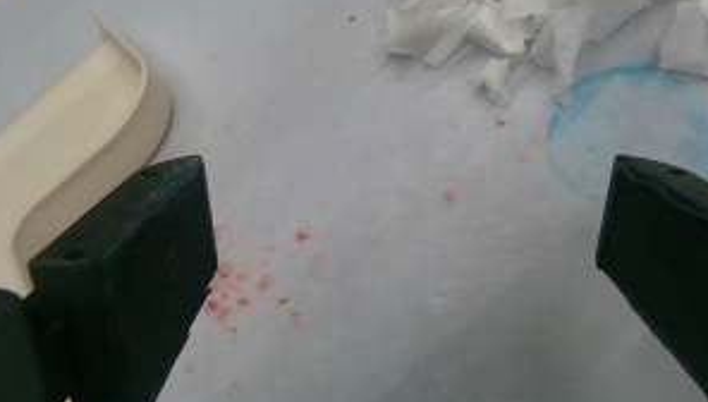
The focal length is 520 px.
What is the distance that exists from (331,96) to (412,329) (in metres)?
0.093

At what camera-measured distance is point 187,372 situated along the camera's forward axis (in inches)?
5.79

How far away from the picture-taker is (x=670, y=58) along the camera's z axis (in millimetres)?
143

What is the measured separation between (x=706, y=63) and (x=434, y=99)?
7.8cm

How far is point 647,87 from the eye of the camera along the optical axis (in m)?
0.145

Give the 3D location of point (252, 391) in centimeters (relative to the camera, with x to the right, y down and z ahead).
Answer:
(-2.7, 5.0, 13.7)

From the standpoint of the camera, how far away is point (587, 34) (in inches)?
6.37

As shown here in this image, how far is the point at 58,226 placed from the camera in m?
0.187

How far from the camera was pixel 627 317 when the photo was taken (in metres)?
0.114

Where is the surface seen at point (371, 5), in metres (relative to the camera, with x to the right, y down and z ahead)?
(0.007, -0.077, 0.209)

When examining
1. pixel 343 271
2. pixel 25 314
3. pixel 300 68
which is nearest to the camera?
pixel 25 314

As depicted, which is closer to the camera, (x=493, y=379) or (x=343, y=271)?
(x=493, y=379)

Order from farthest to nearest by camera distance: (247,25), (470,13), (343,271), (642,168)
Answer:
(247,25) → (470,13) → (343,271) → (642,168)

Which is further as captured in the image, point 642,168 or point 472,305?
point 472,305

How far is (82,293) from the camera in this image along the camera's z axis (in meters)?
0.071

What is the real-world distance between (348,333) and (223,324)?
39 millimetres

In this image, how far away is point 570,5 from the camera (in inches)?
6.66

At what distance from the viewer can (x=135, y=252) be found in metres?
0.079

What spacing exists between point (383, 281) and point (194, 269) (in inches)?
2.23

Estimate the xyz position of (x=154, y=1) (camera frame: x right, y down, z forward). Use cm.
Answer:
(-10.2, -10.2, 27.4)

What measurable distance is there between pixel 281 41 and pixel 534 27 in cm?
10.1

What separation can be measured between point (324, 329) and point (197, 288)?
47 millimetres

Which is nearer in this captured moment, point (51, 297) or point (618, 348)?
point (51, 297)
